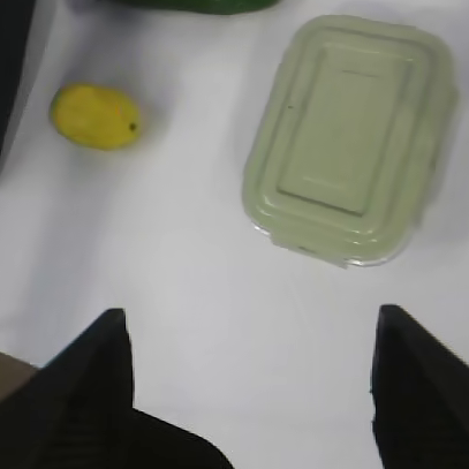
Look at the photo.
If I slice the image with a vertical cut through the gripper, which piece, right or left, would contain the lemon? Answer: left
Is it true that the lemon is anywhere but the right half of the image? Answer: yes
